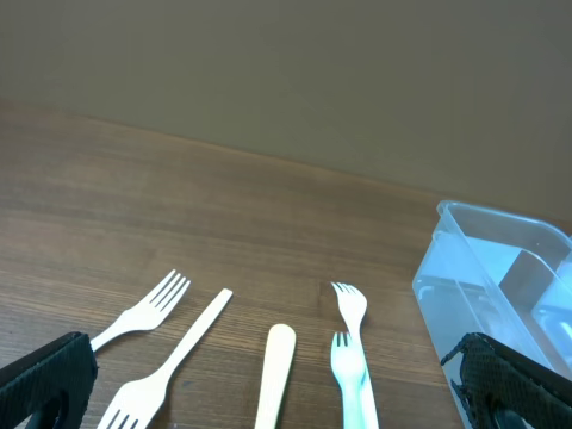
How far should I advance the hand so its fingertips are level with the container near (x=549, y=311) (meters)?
I'd say 0.235 meters.
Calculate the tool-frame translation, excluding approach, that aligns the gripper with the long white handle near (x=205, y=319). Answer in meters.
Shift 0.059 meters left and 0.141 meters down.
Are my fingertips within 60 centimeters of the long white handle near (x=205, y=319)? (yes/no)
Yes.
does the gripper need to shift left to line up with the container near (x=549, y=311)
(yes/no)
No.
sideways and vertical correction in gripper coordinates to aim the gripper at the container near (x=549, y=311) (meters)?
It's 0.273 meters right and 0.185 meters down in the gripper's frame.
